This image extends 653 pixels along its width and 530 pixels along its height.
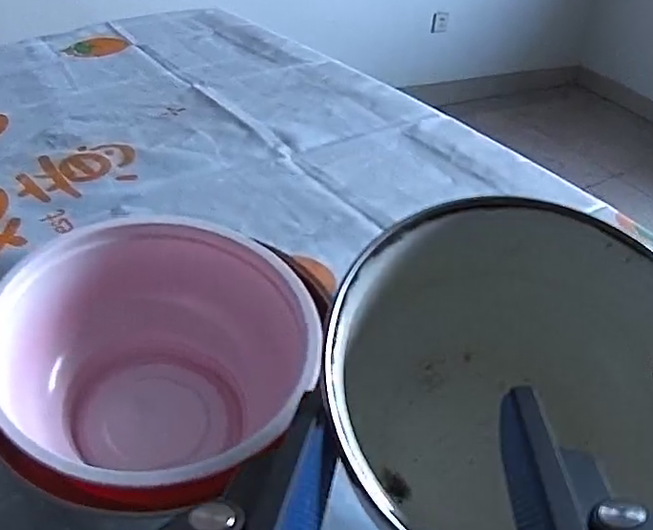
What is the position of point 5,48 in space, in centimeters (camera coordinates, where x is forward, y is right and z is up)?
(62.7, -42.0, 26.8)

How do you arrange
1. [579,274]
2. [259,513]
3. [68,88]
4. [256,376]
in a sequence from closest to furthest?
[259,513], [579,274], [256,376], [68,88]

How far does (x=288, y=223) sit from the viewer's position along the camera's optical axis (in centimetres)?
35.0

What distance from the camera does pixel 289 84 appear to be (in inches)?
21.07

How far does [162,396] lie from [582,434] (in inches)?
6.00

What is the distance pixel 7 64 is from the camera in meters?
0.57

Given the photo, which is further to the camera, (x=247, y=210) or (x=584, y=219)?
(x=247, y=210)

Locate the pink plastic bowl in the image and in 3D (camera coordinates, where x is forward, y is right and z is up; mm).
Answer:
[148,340], at (223, -71, -30)

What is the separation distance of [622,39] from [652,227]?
5.045 feet

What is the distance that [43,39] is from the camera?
0.65 meters

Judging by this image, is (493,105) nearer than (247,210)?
No

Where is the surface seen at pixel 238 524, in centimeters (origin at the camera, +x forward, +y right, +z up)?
(8.1, -1.4, -3.8)

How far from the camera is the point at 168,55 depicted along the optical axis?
597 mm

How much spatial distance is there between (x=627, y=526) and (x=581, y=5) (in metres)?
3.44

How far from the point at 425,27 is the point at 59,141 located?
2.27 meters

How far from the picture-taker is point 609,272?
0.15 metres

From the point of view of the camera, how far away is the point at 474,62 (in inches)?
104.61

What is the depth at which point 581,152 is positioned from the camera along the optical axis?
242.1 cm
